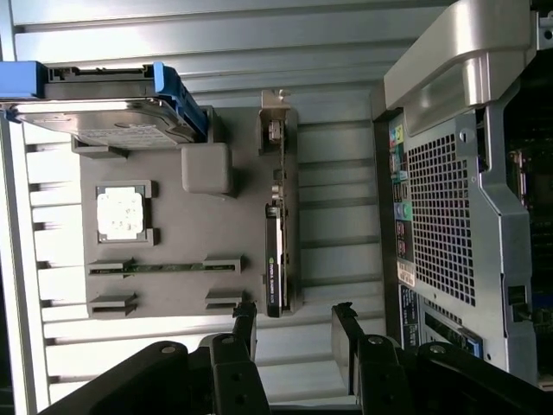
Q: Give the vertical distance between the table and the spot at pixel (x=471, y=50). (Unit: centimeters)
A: 16 centimeters.
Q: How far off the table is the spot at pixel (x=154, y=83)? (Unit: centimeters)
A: 16 centimeters.
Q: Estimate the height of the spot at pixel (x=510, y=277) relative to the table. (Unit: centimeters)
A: 17 centimeters.
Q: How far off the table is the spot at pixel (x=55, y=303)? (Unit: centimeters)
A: 0 centimeters.
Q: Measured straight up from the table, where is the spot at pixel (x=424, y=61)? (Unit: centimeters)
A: 13 centimeters.
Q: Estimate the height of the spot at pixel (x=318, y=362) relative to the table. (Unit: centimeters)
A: 0 centimeters.
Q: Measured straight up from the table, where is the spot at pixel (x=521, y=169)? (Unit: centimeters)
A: 2 centimeters.
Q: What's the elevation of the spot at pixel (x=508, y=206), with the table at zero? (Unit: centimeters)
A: 16 centimeters.
